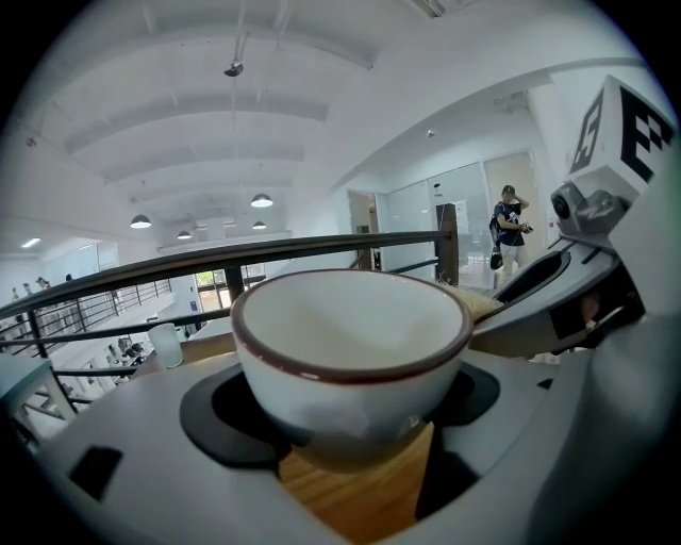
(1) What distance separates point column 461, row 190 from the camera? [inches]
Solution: About 107.4 inches.
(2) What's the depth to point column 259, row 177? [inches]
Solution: About 149.6 inches.
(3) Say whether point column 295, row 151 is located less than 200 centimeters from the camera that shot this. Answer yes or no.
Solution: No.
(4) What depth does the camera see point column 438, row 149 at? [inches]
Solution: About 103.4 inches.
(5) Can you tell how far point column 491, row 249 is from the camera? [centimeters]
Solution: About 247.4 centimeters.
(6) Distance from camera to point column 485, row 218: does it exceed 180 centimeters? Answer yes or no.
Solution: Yes.
